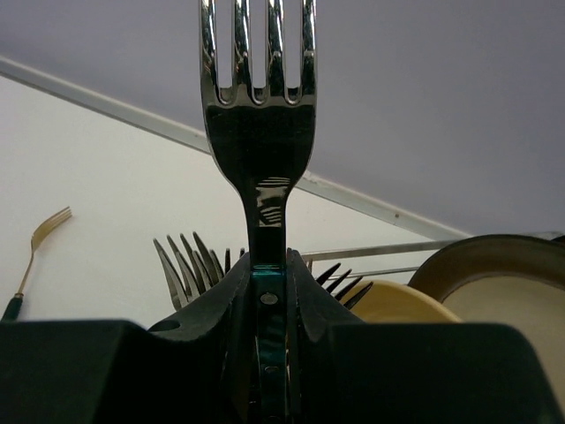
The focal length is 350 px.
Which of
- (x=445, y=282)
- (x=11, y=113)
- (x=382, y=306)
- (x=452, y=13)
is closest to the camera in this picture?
(x=382, y=306)

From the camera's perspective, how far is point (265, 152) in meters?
0.103

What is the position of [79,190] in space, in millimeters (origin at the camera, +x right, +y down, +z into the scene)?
(-252, -30, 426)

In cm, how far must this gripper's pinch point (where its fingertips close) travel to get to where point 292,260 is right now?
2.2

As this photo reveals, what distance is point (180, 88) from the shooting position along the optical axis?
0.493m

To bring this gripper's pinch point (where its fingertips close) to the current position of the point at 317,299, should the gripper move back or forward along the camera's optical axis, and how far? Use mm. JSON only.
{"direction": "back", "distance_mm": 58}

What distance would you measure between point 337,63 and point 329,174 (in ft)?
0.557

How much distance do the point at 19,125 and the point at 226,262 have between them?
0.353 m

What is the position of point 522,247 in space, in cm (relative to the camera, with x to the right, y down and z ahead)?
(14.0, 2.0, 20.3)

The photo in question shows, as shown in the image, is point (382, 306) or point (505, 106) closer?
point (382, 306)

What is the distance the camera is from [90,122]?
0.496 metres

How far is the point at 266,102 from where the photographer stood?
0.324 feet

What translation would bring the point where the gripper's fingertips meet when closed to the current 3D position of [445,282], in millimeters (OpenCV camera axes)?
(125, 31, 109)

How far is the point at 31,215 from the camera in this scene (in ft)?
1.297

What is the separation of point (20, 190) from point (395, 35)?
458 millimetres

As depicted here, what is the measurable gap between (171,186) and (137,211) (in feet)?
0.181

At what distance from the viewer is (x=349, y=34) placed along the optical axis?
364 mm

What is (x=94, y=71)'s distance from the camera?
0.522 meters

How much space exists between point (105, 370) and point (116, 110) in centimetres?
58.3

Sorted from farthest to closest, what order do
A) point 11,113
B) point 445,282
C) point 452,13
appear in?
point 11,113, point 452,13, point 445,282

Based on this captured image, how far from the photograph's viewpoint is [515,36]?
0.317 metres

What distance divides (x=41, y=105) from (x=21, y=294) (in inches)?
11.77

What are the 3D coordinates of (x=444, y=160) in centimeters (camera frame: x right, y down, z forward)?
(20.3, -6.8, 43.9)

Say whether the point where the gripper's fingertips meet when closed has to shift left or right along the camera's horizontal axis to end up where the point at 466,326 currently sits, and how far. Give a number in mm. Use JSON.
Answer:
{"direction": "right", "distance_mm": 23}

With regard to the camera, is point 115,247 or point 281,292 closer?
point 281,292

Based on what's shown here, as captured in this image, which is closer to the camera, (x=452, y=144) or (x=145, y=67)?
(x=452, y=144)

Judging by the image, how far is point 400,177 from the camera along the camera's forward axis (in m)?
0.482
